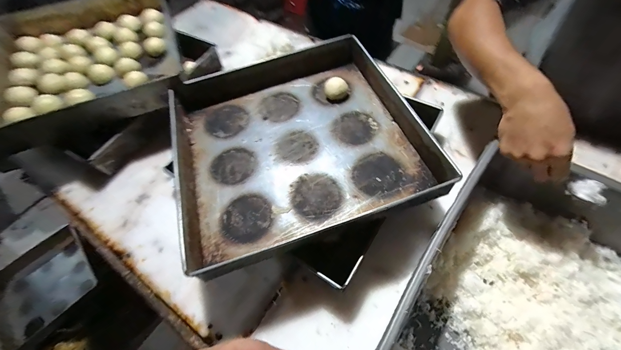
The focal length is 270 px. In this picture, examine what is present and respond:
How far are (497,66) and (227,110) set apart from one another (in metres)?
0.49

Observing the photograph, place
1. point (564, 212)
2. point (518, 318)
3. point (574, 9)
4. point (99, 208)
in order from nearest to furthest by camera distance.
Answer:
point (518, 318)
point (564, 212)
point (574, 9)
point (99, 208)

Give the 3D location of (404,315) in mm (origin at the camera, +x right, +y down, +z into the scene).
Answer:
(105, 156, 303)

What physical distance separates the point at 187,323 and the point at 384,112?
20.13 inches

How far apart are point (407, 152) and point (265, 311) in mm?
365

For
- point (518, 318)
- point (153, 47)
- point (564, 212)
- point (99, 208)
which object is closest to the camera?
point (518, 318)

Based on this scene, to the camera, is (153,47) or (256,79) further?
(153,47)

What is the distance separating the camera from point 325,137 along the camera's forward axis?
1.734 ft

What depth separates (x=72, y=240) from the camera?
134.8cm

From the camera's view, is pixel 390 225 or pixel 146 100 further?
pixel 146 100

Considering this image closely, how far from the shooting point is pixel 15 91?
0.63m

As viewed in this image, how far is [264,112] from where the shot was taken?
0.58 metres

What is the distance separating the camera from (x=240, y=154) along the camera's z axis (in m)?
0.53

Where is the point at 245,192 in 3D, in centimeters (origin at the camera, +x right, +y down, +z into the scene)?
(-11.5, 3.1, 48.3)

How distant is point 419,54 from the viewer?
7.943ft

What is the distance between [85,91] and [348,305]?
0.75 metres

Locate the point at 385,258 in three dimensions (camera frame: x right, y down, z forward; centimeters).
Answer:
(12.2, 13.7, 44.4)

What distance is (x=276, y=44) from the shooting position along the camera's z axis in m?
0.71

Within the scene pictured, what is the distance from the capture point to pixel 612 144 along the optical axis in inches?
20.48

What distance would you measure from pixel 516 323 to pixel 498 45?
396 mm

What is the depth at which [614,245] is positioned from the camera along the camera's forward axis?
40.9cm

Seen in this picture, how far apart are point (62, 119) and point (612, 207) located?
0.94 m

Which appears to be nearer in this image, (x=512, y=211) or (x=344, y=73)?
(x=512, y=211)
